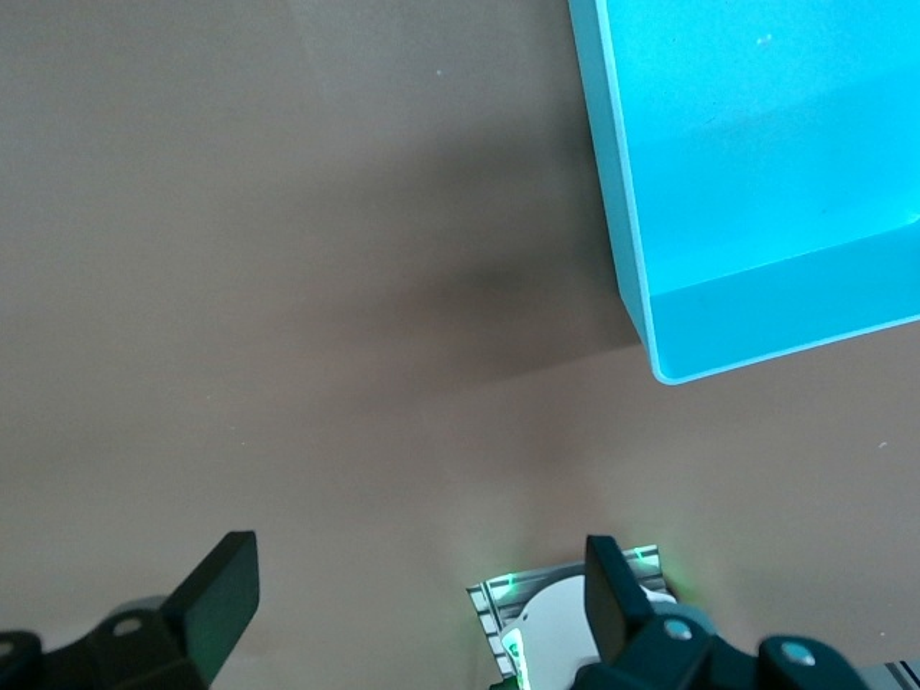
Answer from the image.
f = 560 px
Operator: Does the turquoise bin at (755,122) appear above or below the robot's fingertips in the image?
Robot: above
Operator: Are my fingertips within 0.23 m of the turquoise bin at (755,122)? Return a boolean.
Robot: false
